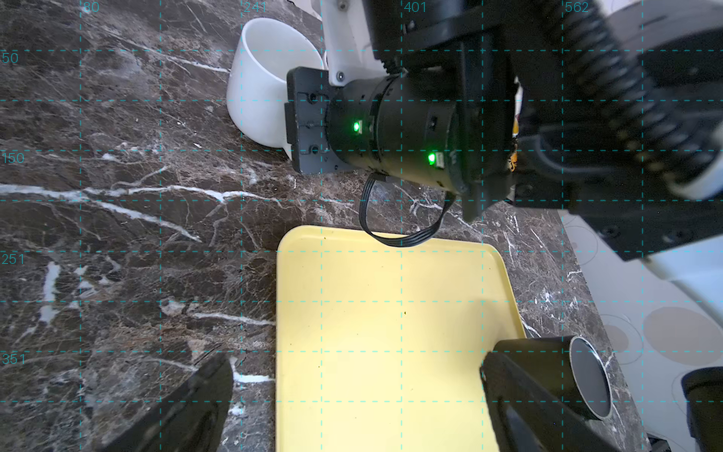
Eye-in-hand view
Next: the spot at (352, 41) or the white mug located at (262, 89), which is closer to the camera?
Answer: The spot at (352, 41), by the look of it.
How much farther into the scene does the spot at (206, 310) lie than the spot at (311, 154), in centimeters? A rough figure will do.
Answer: It's 3 cm deeper.
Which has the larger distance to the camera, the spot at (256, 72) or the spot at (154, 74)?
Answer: Probably the spot at (154, 74).
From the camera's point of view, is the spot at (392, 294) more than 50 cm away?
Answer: no
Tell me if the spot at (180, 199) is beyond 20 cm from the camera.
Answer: yes
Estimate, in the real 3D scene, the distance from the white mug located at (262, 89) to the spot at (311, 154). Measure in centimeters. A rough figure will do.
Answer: Estimated: 11 cm.
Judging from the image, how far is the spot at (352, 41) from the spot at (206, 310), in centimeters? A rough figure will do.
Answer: The distance is about 23 cm.
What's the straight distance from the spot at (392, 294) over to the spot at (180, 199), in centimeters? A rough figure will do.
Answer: About 24 cm, straight-line.
